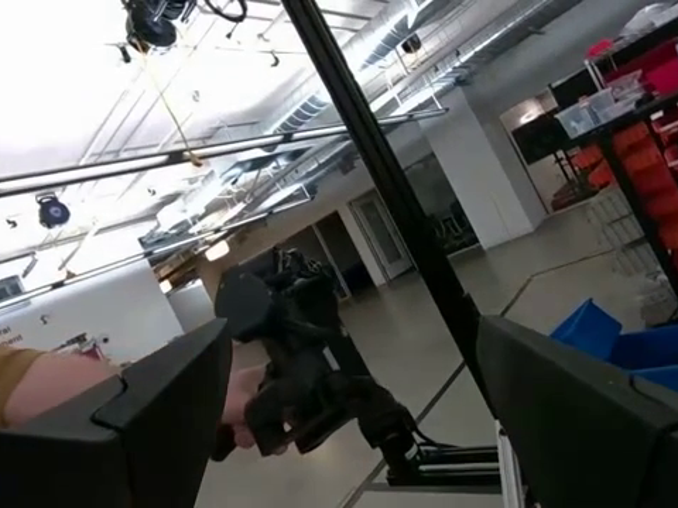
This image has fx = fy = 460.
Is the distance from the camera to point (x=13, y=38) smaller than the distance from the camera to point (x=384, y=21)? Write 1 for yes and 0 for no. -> 1
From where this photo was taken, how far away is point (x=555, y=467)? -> 0.3 ft
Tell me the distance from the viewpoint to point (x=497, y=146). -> 18.6 ft
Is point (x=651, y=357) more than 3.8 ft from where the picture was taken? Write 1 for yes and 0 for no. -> 1
